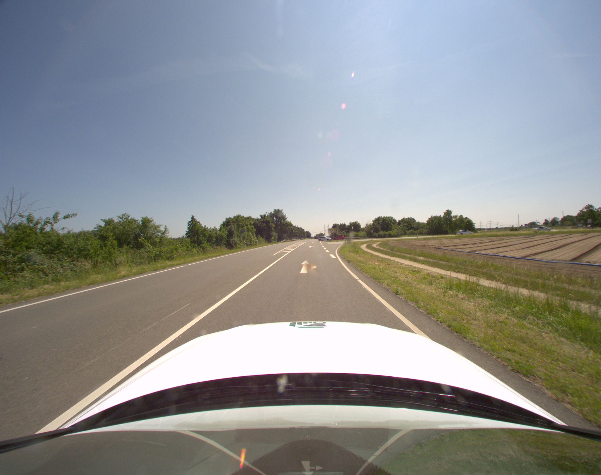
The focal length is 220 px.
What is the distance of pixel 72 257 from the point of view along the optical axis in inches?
459

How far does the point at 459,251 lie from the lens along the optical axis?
19195 millimetres

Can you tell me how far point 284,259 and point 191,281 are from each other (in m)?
7.51

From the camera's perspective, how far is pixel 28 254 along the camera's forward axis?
30.8 ft

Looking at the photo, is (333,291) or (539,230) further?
(539,230)

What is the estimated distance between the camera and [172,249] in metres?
21.6

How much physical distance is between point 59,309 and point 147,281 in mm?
3288

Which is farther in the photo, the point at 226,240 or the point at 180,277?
the point at 226,240

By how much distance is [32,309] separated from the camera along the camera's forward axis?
16.3 feet

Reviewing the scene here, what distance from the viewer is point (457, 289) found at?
6.18 m

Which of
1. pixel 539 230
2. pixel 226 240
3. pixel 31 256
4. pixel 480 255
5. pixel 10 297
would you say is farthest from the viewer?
pixel 539 230

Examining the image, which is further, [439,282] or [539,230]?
[539,230]

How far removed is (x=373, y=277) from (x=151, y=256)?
1853 cm

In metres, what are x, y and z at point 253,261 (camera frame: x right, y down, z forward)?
(-3.21, 1.57, 14.12)

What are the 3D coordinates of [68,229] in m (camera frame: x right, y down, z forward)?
(-12.81, -0.38, 12.19)

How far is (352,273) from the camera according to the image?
923 cm

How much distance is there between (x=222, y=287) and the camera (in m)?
6.83

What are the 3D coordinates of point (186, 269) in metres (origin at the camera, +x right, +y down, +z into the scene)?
(-5.94, 1.63, 11.25)

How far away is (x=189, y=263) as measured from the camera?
555 inches

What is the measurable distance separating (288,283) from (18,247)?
1251 cm

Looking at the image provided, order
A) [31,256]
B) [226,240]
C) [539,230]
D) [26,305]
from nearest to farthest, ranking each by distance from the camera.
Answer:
[26,305], [31,256], [226,240], [539,230]

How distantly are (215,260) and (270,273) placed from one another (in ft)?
24.8

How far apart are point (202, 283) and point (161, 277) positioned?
260 cm
